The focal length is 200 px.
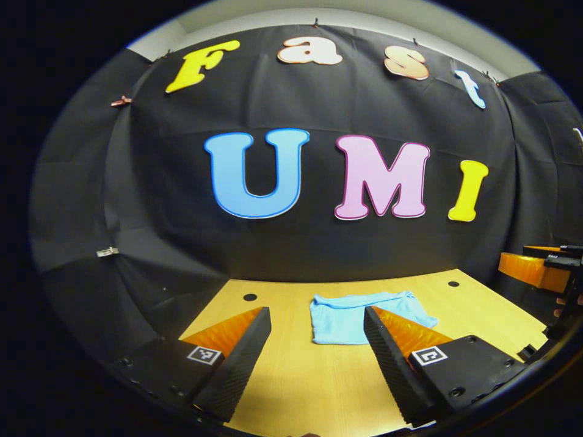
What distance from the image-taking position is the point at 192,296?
707 millimetres

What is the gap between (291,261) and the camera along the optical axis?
726 millimetres

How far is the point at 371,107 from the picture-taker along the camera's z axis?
1.746 ft

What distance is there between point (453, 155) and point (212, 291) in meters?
1.170

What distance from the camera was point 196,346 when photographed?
71mm

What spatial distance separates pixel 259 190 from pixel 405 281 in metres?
0.717

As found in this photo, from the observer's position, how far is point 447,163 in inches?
22.00

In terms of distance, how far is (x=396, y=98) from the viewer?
1.683 ft

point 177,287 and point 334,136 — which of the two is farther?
point 177,287

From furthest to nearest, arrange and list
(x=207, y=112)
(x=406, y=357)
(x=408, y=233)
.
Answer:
(x=408, y=233), (x=207, y=112), (x=406, y=357)

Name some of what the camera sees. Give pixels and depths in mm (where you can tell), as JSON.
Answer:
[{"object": "wooden table", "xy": [307, 383]}, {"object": "light blue shirt", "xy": [344, 317], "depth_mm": 520}]

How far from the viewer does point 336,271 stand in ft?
2.441

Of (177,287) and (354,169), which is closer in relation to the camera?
(354,169)

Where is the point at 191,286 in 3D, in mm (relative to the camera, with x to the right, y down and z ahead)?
(-435, 317, 716)

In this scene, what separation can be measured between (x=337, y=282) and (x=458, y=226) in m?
0.606

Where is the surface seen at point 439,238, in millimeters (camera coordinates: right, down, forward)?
(610, 96, 653)

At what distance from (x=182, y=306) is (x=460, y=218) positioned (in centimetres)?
126.0

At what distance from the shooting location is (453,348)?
45 mm
